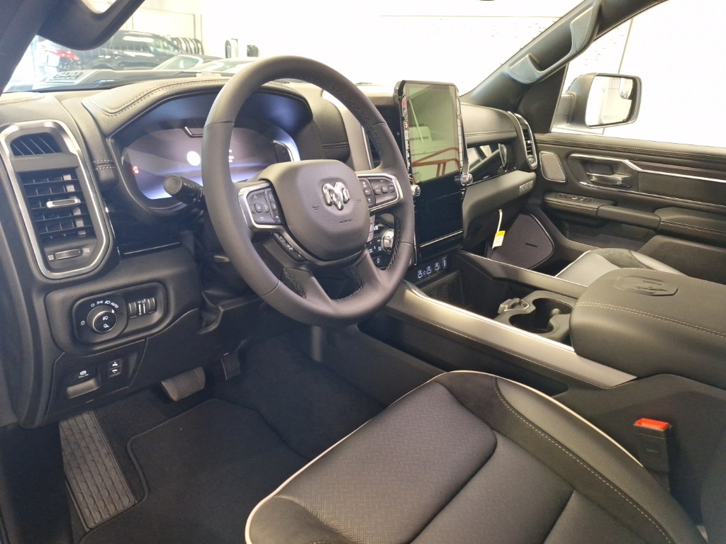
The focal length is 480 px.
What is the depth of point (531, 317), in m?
0.922
